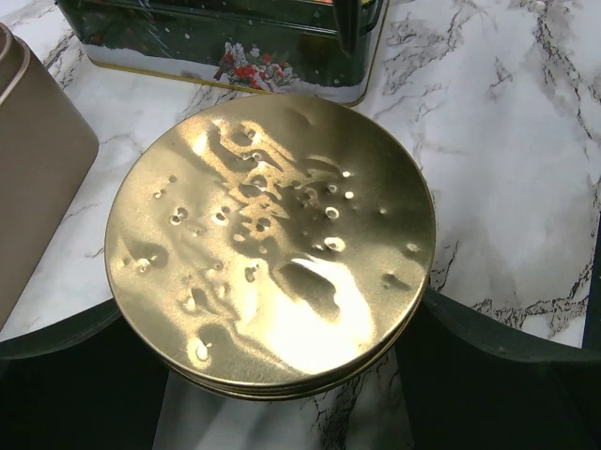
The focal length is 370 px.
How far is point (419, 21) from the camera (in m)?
0.230
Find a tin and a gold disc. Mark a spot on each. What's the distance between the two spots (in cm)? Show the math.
Tin: pixel (226, 48), depth ~ 18.1 cm
Gold disc: pixel (273, 247), depth ~ 8.7 cm
Offset in the image plane ~ 9.9 cm
Depth offset = 18.1 - 8.7 = 9.4 cm
Distance = sqrt(offset in the image plane**2 + depth offset**2) = sqrt(9.9**2 + 9.4**2) = 13.7 cm
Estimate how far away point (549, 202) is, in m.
0.169
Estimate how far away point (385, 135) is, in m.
0.101
